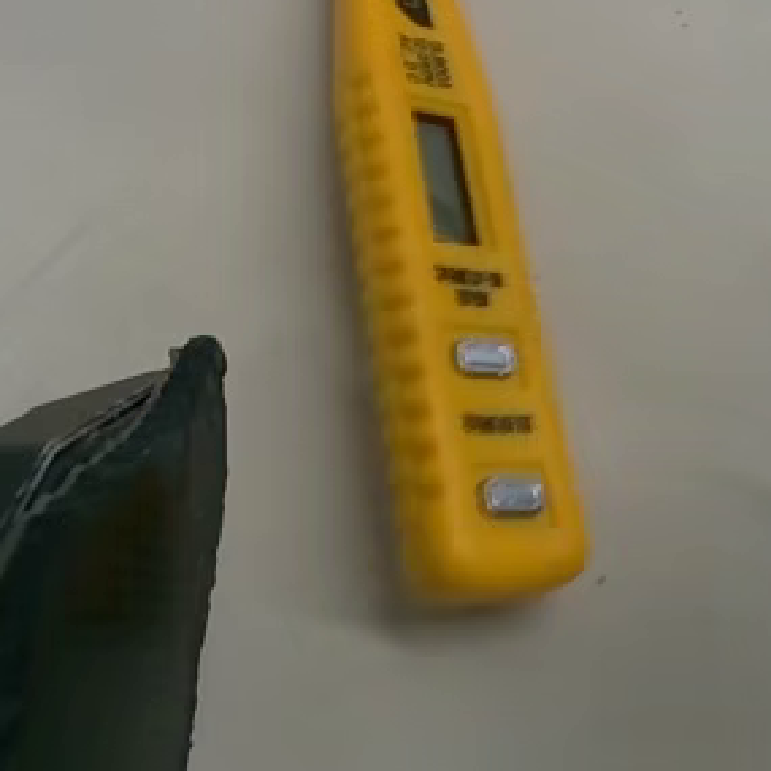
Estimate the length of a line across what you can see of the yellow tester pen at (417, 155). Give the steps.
True size ≈ 1.8 cm
Endpoints: (339, 167), (500, 143)
Size in pixels = √((500 − 339)² + (167 − 143)²) = 163 px
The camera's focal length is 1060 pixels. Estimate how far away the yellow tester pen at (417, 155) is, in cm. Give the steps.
Depth = focal length × true size ÷ size in pixels = 1060 × 1.8 ÷ 163 = 11.7 cm
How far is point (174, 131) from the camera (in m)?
0.116
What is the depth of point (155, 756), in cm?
7.4
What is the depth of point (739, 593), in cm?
10.6
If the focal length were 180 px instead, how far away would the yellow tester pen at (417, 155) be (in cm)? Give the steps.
Depth = focal length × true size ÷ size in pixels = 180 × 1.8 ÷ 163 = 2.0 cm
